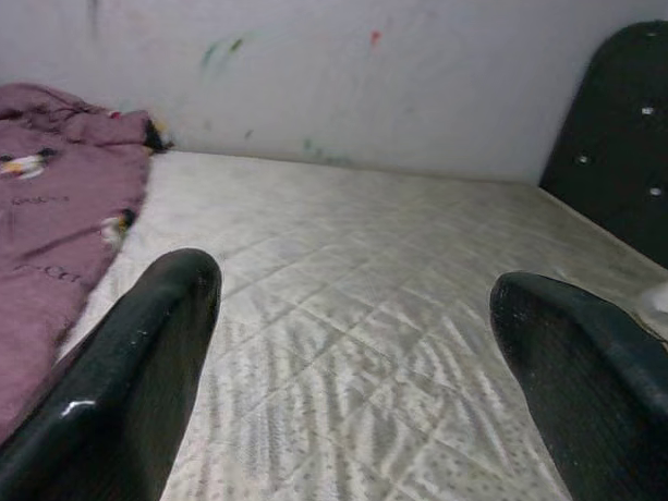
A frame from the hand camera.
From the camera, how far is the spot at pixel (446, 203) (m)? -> approx. 1.313 m
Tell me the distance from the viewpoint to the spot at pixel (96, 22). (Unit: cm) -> approx. 113.8 cm
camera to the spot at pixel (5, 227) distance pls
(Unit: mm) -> approx. 766 mm
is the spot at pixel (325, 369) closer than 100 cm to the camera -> yes
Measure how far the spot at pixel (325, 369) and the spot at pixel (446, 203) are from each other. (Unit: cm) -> approx. 81.9 cm
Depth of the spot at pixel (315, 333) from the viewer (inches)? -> approx. 27.7 in
